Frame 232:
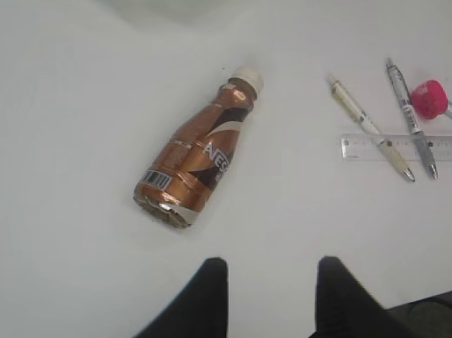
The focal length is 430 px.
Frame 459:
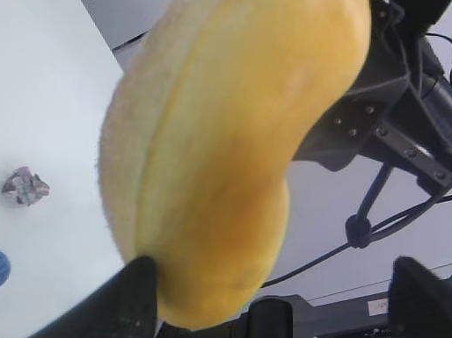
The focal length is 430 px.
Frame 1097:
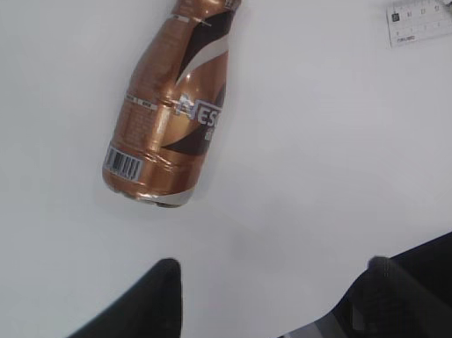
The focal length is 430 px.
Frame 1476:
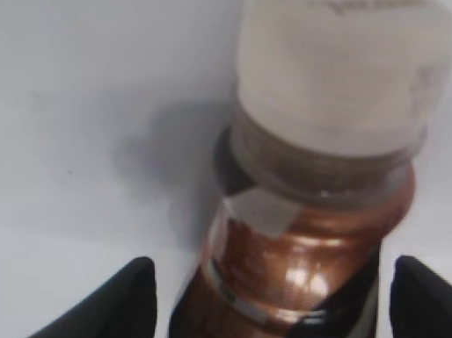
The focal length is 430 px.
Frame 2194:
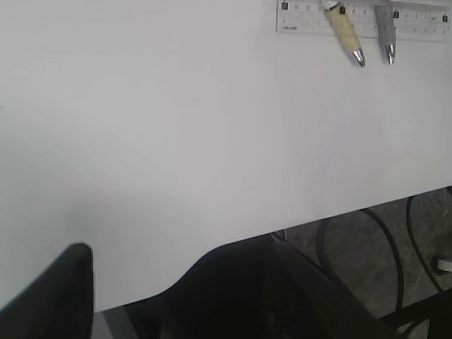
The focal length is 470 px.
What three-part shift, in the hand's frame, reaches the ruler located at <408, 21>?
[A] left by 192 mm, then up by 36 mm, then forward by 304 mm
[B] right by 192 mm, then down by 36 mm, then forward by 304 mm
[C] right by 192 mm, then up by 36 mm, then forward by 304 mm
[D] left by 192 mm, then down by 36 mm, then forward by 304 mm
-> [C] right by 192 mm, then up by 36 mm, then forward by 304 mm
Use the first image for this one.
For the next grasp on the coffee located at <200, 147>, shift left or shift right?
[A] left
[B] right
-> [A] left
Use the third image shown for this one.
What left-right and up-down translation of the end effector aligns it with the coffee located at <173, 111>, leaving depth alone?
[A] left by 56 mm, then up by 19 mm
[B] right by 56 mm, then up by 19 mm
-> [A] left by 56 mm, then up by 19 mm
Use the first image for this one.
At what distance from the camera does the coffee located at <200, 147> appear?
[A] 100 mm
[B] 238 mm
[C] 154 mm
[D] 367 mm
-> [D] 367 mm
